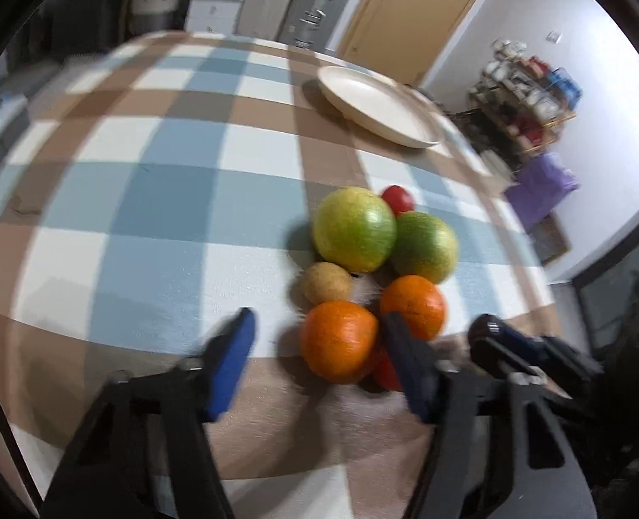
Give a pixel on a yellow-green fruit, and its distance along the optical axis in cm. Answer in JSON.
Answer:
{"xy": [354, 229], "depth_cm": 13.5}

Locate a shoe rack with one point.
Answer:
[528,96]

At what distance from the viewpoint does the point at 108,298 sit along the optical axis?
4.12 inches

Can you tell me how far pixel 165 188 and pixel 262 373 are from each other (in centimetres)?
13.3

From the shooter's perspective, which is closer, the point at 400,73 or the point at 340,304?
the point at 340,304

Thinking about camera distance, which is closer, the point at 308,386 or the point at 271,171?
the point at 308,386

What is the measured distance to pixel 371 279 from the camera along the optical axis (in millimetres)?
174

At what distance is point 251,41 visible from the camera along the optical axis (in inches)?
14.15

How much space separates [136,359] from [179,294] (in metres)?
0.04

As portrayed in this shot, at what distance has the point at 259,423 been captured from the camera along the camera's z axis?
0.349ft

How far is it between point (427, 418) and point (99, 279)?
16.6 cm

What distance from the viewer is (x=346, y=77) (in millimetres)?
333

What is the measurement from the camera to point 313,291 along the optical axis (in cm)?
13.6

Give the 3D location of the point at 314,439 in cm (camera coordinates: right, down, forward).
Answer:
(-0.3, 9.3, 11.0)

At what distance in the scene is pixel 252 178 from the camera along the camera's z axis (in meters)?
0.18

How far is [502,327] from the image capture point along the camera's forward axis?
0.463 feet

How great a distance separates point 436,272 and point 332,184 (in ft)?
0.36

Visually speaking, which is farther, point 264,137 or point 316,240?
point 264,137

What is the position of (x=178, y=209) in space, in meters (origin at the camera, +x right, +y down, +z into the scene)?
(-0.090, -0.031, 0.147)
